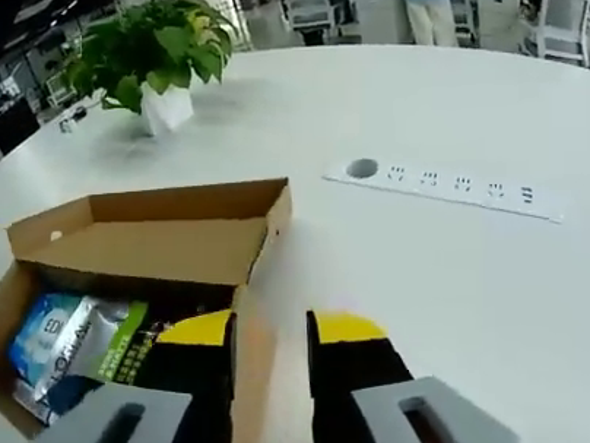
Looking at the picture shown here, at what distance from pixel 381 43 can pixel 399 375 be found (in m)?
3.10

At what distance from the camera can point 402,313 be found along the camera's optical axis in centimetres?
23.7

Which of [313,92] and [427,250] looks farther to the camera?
[313,92]

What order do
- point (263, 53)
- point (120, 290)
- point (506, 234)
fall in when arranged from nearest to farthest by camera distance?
1. point (120, 290)
2. point (506, 234)
3. point (263, 53)

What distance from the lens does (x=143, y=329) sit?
0.639 feet

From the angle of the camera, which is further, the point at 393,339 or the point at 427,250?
the point at 427,250

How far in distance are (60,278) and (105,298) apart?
67 millimetres

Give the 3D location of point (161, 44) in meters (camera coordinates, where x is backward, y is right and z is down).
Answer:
(-0.414, -0.221, -0.290)

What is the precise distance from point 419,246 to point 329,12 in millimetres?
3045

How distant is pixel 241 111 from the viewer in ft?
1.93

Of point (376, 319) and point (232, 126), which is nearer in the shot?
point (376, 319)

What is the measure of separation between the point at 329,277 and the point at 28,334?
33.7 cm

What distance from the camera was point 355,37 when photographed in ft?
9.05

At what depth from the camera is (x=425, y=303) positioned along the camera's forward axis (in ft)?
0.78

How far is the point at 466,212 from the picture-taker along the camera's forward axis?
29.1cm

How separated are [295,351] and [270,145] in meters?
0.32

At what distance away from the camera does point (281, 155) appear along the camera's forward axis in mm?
438

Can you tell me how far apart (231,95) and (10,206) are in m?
0.68

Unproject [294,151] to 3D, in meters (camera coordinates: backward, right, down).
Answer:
(-0.441, -0.001, -0.102)

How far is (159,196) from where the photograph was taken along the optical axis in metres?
0.34

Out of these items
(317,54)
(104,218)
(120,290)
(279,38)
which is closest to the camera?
(120,290)

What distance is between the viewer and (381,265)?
27.5 cm

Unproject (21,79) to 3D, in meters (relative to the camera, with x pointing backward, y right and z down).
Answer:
(-3.526, -5.069, -2.424)
